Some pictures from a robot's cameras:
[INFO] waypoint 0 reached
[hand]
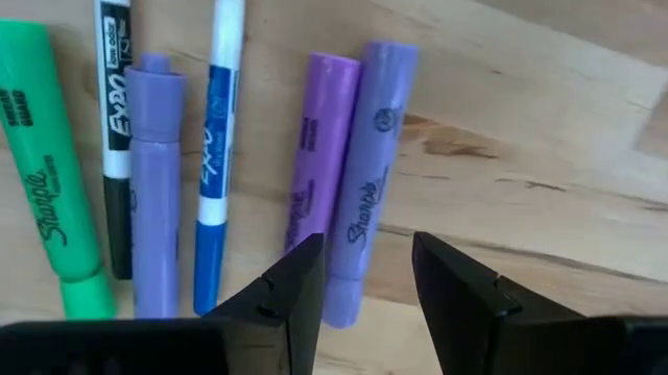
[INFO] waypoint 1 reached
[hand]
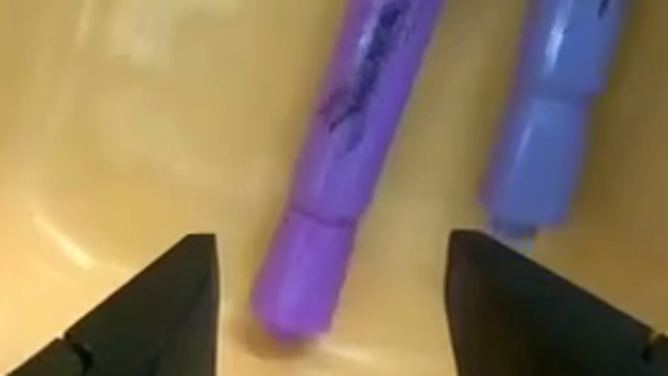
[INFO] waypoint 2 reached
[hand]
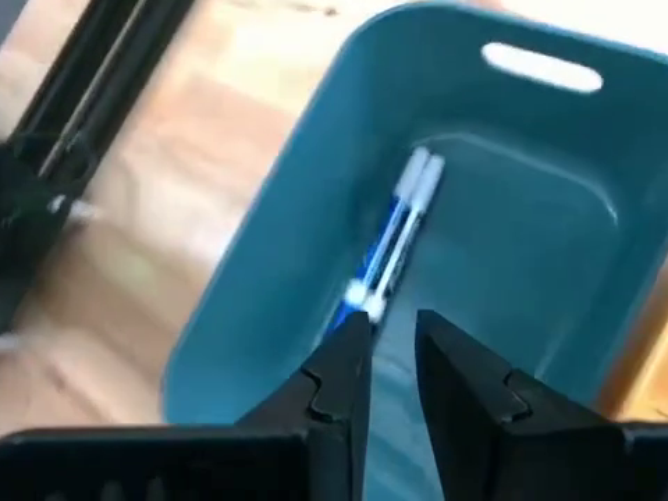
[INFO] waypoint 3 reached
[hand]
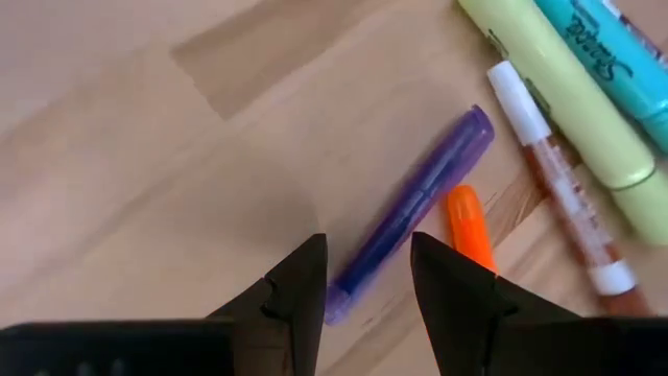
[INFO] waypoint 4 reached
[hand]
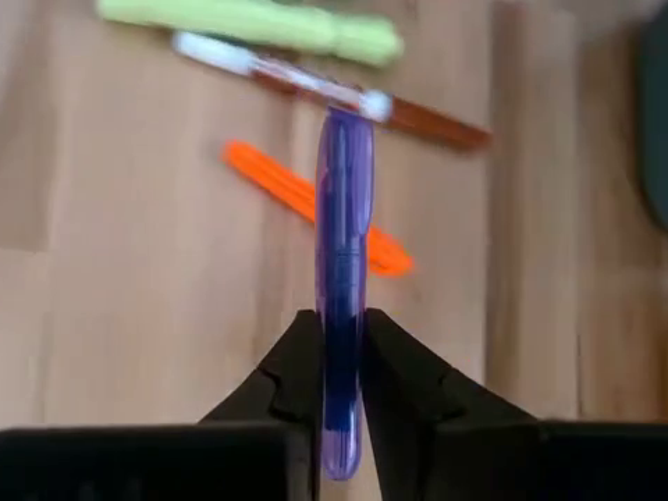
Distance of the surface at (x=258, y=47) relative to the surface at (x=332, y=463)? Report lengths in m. 0.164 m.
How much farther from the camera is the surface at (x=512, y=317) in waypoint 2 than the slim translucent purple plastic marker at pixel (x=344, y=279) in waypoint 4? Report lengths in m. 0.117 m.
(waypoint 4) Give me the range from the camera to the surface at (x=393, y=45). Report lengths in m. 0.191 m.
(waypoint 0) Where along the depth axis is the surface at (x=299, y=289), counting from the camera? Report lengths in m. 0.070 m.
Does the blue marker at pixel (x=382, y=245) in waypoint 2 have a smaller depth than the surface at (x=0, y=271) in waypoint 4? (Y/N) N.
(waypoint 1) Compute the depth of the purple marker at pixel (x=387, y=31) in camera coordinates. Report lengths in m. 0.152 m.
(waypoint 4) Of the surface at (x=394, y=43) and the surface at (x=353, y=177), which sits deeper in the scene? The surface at (x=394, y=43).
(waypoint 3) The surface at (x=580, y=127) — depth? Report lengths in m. 0.121 m.
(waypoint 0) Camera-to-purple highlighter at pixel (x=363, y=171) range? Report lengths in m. 0.119 m.
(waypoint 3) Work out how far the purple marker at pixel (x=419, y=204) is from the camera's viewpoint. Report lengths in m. 0.114 m.
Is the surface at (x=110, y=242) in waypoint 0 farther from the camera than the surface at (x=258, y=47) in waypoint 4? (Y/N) N.
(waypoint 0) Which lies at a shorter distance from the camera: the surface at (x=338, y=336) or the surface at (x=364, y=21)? The surface at (x=364, y=21).
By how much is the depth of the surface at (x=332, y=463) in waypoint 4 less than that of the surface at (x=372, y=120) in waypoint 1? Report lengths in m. 0.064 m.
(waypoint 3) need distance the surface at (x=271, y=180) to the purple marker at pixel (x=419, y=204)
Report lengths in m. 0.051 m.
